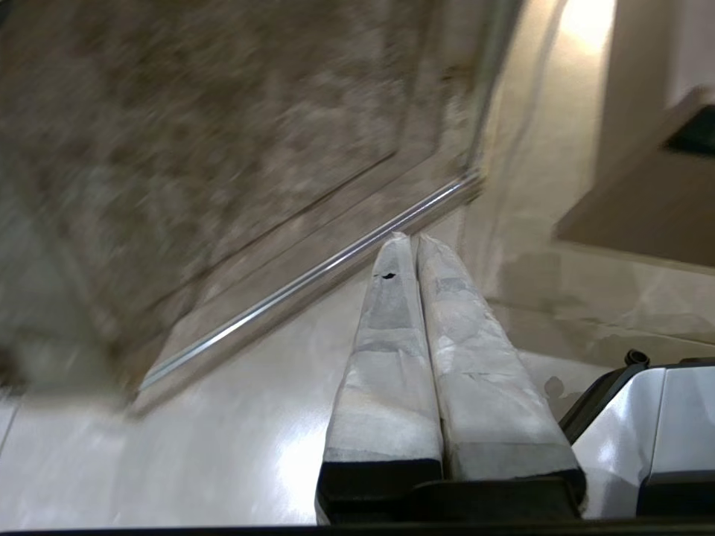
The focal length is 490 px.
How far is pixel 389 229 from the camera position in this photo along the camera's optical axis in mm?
681

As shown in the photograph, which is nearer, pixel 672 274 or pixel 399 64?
pixel 672 274

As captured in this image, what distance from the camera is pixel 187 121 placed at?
76.8 cm

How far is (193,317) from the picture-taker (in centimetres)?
67.9

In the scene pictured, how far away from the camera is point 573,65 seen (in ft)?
2.537

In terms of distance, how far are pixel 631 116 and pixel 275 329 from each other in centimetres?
49.3

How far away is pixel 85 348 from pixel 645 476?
60.4cm

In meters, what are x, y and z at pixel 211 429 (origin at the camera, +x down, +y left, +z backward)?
(0.215, 0.194, -0.651)

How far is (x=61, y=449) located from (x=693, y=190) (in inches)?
30.39

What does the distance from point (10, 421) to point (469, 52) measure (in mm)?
821

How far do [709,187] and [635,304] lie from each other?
386 mm

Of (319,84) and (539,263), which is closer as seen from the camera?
(539,263)

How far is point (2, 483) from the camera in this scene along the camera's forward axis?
25.82 inches

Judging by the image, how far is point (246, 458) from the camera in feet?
2.087

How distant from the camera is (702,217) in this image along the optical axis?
0.376 metres

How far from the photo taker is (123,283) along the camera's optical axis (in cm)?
71.1

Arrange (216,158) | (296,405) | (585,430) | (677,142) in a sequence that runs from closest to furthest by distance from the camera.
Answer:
(677,142)
(585,430)
(296,405)
(216,158)

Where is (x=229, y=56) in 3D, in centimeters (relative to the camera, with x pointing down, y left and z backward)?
(-34.1, 20.8, -80.0)

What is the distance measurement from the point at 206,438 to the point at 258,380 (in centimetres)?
9.9

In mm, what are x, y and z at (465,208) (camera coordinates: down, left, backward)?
(-87, -158, -722)

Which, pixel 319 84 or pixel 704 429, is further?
pixel 319 84

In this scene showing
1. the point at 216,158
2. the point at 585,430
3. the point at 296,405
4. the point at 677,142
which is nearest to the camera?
the point at 677,142

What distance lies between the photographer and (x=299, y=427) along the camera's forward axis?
0.644 metres
